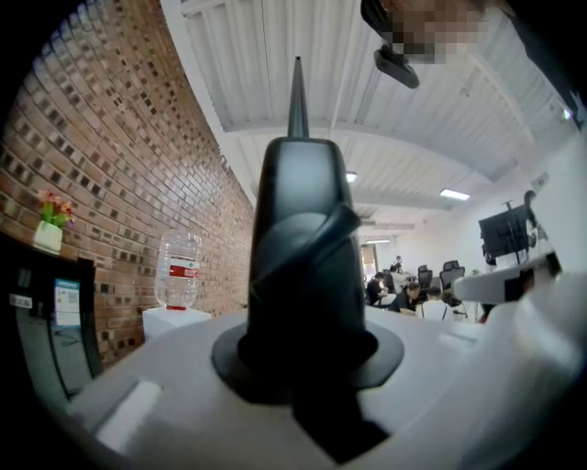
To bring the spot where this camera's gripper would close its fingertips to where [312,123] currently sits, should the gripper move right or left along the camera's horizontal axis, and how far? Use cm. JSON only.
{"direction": "right", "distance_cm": 16.7}

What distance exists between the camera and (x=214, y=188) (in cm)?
120.1

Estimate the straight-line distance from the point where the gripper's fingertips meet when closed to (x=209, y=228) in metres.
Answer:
1.33

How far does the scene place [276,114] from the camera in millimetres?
1228

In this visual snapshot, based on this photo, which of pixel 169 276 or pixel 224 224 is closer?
pixel 169 276

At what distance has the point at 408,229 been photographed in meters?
3.77

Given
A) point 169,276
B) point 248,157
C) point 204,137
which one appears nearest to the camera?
point 169,276

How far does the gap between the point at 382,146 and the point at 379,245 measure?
3.43 metres

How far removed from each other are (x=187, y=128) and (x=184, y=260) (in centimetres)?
95.9

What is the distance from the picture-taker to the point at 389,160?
5.654ft

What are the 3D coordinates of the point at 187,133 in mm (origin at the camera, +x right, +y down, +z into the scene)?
(-803, -740, 737)

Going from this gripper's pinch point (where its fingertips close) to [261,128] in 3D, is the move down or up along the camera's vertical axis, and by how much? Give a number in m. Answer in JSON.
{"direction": "up", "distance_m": 1.175}

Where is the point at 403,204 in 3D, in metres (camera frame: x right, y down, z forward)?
(2.330, -0.629, 2.549)

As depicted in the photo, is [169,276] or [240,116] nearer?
[169,276]

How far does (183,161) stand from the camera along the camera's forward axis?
772 millimetres

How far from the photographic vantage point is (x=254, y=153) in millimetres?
1731

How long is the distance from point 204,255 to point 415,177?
3.33 meters

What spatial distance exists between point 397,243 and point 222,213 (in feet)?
16.88

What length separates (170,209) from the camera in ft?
2.32

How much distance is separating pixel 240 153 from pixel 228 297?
6.192 ft

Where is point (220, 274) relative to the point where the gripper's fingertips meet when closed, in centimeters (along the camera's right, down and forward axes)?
(-80.2, 37.8, 121.6)

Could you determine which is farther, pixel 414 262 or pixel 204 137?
pixel 414 262

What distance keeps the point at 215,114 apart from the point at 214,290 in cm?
172.1

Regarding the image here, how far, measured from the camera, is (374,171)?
198.3cm

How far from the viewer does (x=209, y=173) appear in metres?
1.10

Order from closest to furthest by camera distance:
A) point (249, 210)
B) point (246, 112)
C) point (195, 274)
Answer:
point (195, 274) → point (246, 112) → point (249, 210)

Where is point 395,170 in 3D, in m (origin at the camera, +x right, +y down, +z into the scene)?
(1.652, -1.043, 1.891)
